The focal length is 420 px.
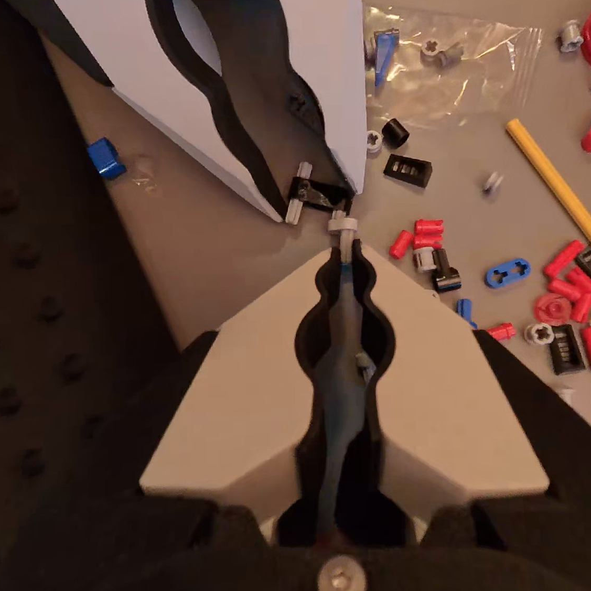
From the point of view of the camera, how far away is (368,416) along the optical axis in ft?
0.245

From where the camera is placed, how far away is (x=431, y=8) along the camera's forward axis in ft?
0.525

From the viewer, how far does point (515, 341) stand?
13.9cm

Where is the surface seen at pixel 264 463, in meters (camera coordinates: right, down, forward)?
(-0.004, 0.027, 0.068)

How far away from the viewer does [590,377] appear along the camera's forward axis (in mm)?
132

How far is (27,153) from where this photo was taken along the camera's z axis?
0.165 meters

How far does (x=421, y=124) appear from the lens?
153 mm

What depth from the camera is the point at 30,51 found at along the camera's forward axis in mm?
183

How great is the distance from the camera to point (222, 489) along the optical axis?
0.065m

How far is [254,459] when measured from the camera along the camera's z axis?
0.069 meters

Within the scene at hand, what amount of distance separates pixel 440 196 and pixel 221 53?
0.350 feet

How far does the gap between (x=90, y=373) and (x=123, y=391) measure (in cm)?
1.2

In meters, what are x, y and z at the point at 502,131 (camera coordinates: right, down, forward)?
(0.078, -0.061, 0.148)

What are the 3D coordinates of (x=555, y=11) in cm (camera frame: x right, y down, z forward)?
(10.0, -10.9, 14.9)
